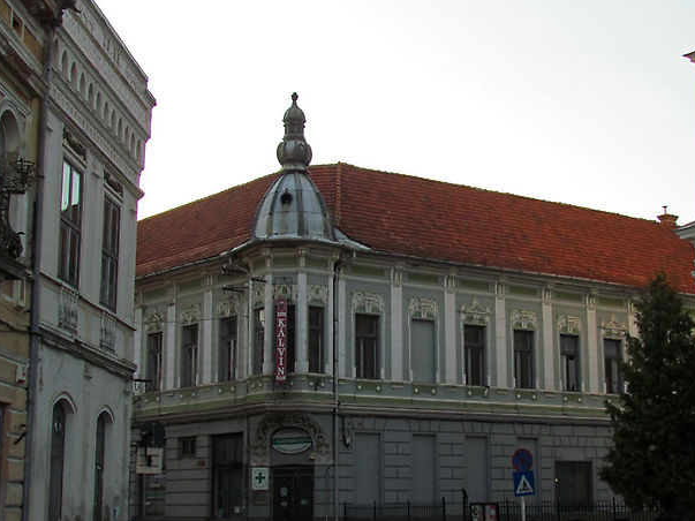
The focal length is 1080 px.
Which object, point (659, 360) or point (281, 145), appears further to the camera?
point (281, 145)

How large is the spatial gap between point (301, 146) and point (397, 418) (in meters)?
10.7

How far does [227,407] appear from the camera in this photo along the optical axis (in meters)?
39.2

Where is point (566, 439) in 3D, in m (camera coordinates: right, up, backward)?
(8.70, -7.13, -42.25)

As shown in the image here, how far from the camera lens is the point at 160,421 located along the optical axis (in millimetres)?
41958

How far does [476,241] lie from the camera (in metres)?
42.9

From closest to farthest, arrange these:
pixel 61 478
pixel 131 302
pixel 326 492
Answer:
pixel 61 478
pixel 131 302
pixel 326 492

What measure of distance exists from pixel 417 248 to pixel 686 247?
1765 centimetres

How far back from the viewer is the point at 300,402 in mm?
36785

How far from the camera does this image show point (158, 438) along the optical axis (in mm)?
26004

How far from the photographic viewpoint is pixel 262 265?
38.7 meters

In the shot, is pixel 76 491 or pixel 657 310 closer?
pixel 76 491

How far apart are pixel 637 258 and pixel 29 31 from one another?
35.4 metres

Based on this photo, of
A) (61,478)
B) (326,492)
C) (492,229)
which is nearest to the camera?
(61,478)

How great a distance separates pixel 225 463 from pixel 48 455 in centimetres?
2146

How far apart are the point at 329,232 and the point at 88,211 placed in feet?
59.9

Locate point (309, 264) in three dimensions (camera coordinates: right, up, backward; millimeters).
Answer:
(-1334, -146, -38197)

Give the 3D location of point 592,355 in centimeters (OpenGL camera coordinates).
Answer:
(1009, -391, -4372)

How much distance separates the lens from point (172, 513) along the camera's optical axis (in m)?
41.1

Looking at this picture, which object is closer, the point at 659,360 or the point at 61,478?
the point at 61,478

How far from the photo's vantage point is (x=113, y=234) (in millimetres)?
22838

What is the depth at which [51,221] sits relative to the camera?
18.5 meters

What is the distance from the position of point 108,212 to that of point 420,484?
20.3 meters
